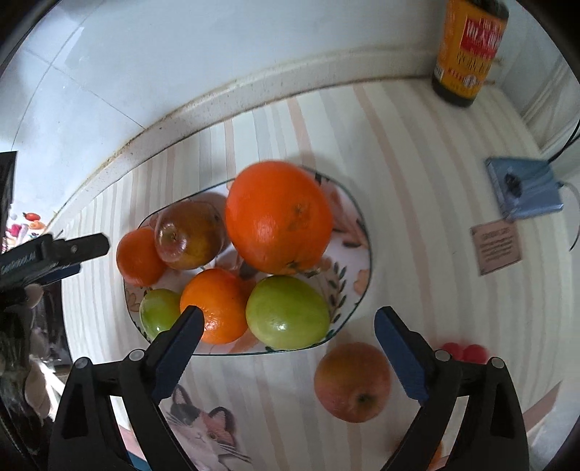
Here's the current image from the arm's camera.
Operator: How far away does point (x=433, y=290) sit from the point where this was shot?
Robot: Around 16.9 centimetres.
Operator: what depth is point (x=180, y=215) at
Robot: Maybe 16.9 centimetres.
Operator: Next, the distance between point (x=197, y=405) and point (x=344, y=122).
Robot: Just about 37.2 centimetres.
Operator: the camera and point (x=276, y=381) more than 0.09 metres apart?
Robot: Yes
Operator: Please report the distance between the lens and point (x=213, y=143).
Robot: I'd say 24.9 centimetres.
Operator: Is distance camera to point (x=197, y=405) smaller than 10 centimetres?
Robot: No
